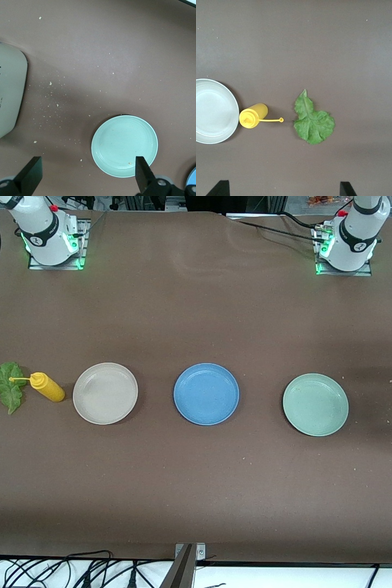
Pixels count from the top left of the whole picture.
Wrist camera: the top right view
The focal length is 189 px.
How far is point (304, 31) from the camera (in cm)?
53.8
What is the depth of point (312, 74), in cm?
56.2
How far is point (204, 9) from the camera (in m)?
0.528
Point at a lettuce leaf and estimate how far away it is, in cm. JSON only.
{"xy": [312, 120], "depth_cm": 57.6}
